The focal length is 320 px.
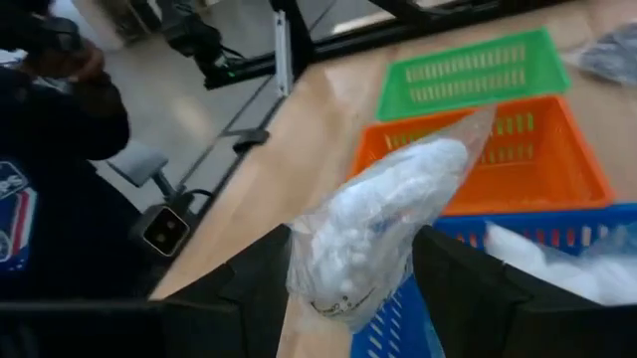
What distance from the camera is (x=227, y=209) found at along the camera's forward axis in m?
0.382

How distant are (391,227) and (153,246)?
28.5cm

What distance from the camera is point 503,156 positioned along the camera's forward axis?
26.5 centimetres

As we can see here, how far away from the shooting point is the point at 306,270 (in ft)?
0.311

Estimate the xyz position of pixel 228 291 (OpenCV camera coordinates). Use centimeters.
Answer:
(-1.8, 2.1, 6.1)

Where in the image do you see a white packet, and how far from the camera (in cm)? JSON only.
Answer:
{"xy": [378, 224], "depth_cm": 9.9}

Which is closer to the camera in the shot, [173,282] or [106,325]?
[106,325]

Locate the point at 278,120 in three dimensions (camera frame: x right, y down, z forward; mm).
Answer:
(-66, -96, 503)

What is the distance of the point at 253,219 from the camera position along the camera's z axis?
349 millimetres

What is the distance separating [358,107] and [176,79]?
13.195 feet

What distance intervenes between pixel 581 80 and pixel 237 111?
256.7 cm

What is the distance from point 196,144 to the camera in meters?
2.474

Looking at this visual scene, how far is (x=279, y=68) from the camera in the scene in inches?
22.71

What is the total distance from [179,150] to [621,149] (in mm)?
2608

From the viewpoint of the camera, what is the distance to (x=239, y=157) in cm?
46.4

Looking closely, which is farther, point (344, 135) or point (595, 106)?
point (344, 135)

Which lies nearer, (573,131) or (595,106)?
(573,131)

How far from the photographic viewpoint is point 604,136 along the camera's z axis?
0.256 meters
